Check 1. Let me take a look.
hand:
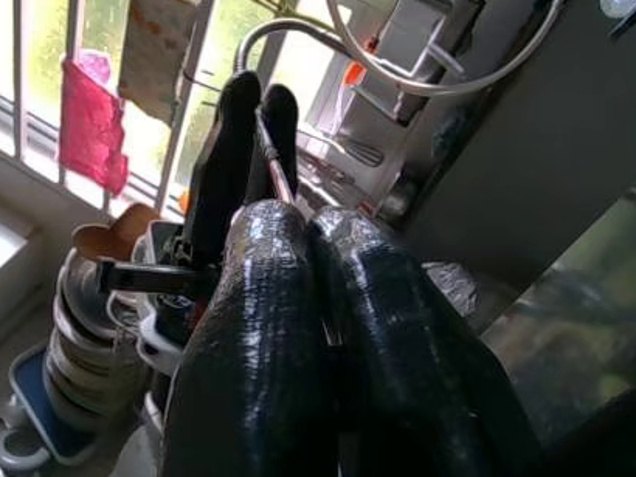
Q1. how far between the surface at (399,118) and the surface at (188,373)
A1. That's roughly 638 mm.

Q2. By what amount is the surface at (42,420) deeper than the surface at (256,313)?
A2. Estimated 1107 mm.

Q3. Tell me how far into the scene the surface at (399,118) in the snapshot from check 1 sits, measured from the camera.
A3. I'd estimate 678 mm.

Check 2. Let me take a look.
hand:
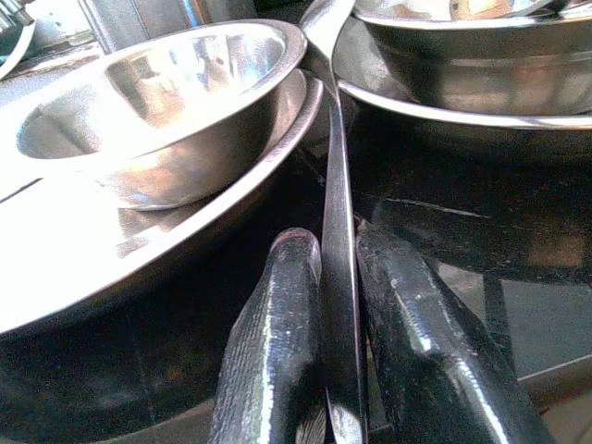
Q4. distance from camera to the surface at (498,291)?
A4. About 106 mm from the camera.

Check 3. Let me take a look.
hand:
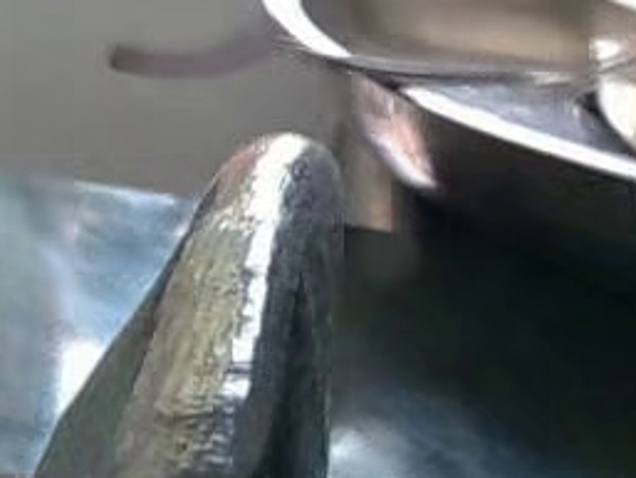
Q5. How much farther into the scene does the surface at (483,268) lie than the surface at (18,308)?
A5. By about 29 mm.

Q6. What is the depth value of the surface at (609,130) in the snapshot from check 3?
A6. Approximately 226 mm.

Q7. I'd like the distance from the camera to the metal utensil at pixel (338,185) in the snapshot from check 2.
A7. It's 104 mm away.

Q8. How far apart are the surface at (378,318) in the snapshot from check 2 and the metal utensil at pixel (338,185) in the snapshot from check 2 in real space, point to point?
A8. Looks like 43 mm.

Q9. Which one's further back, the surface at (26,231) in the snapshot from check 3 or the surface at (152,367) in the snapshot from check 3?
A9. The surface at (26,231) in the snapshot from check 3 is the farther one.

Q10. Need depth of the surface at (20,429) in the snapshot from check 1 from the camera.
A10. It's 1189 mm away.

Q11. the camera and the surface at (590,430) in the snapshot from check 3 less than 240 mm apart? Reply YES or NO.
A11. YES.

